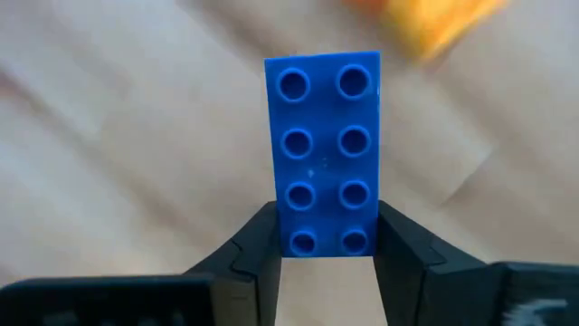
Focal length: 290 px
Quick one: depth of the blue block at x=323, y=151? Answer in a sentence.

The depth of the blue block at x=323, y=151 is 0.087 m.

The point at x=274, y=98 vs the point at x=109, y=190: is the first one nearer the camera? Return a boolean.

True

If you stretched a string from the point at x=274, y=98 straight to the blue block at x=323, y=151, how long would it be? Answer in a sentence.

The distance of the point at x=274, y=98 from the blue block at x=323, y=151 is about 0.021 m.

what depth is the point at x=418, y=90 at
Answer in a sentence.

From the lens, the point at x=418, y=90 is about 0.146 m away.

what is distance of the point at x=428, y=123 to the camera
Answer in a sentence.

The picture puts the point at x=428, y=123 at a depth of 0.147 m.

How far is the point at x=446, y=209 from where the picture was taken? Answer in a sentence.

Looking through the camera, the point at x=446, y=209 is about 0.151 m away.

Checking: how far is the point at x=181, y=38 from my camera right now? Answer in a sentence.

In camera coordinates, the point at x=181, y=38 has a depth of 0.150 m.

